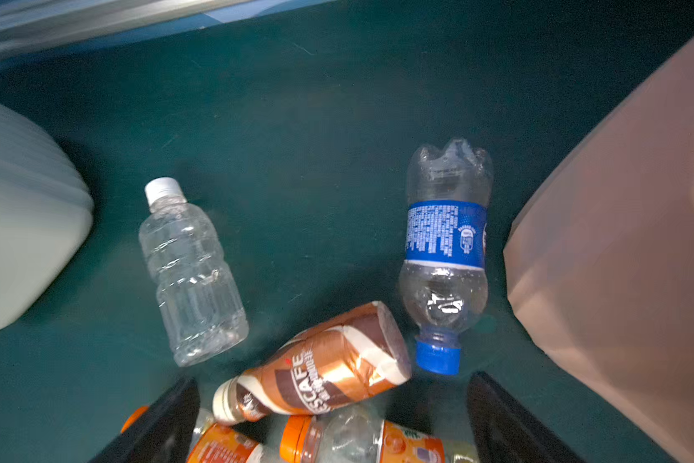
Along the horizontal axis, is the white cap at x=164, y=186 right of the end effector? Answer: No.
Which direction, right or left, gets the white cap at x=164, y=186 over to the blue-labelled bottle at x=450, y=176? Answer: Right.
